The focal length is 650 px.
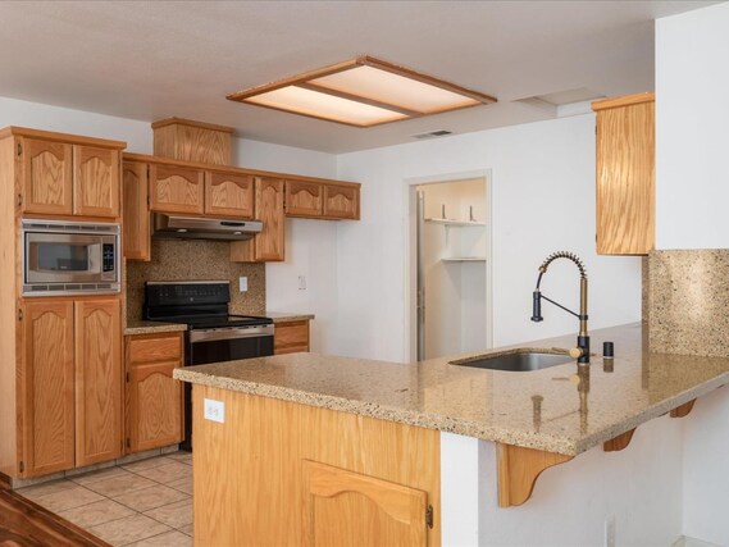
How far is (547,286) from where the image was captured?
4962 millimetres

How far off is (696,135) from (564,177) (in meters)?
2.09

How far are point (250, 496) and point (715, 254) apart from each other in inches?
82.1

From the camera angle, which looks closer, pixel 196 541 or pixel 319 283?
pixel 196 541

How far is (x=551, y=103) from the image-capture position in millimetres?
4711

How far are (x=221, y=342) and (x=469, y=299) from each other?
313 centimetres

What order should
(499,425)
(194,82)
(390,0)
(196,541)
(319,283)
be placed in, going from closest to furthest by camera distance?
(499,425) < (196,541) < (390,0) < (194,82) < (319,283)

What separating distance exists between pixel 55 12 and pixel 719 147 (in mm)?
2882

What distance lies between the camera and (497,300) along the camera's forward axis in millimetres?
5240

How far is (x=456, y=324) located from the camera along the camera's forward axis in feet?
22.2

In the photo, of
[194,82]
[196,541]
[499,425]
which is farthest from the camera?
[194,82]

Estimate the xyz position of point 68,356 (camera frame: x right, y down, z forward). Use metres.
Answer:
(-1.76, 0.50, 3.87)

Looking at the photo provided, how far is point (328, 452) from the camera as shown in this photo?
1803 mm

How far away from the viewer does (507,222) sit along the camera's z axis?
17.0 feet

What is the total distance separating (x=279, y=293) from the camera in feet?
19.1

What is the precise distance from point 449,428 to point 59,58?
9.95 ft

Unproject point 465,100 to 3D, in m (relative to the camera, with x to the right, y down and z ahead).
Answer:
(0.63, -1.08, 4.10)

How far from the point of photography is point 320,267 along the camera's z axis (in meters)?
6.20

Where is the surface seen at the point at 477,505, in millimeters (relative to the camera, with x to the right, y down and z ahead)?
(255, 524, 1478)

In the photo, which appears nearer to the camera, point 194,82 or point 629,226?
point 629,226

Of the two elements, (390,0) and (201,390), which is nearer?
(201,390)

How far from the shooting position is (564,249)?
4881 millimetres

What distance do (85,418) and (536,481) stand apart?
3.17m
